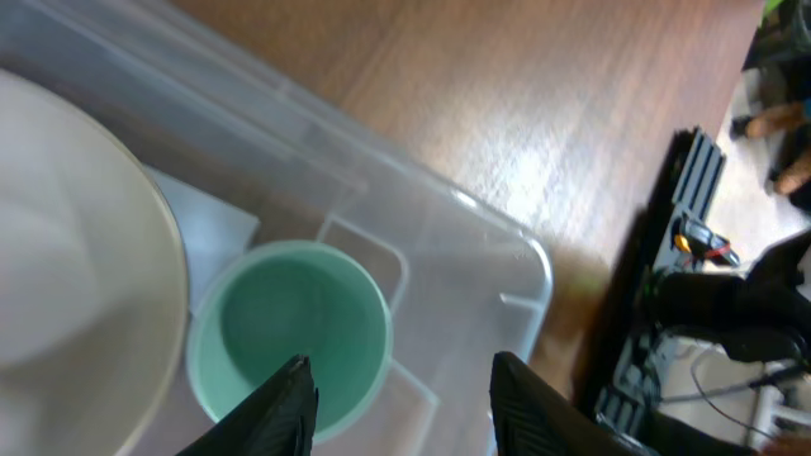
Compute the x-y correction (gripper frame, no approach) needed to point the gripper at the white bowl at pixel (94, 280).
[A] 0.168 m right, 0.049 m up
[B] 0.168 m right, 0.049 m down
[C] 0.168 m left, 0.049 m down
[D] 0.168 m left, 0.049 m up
[C] 0.168 m left, 0.049 m down
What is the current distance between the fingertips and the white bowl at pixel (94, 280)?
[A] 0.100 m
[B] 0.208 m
[B] 0.208 m
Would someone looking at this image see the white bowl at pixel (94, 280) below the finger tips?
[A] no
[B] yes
[A] no
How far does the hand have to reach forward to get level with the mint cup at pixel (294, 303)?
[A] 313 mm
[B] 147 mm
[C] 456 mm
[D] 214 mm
[B] 147 mm
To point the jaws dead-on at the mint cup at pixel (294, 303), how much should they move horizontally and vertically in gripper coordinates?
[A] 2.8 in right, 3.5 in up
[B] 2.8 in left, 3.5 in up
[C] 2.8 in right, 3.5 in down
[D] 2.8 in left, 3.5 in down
[D] 2.8 in left, 3.5 in down
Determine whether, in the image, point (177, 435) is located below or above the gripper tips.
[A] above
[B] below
[B] below
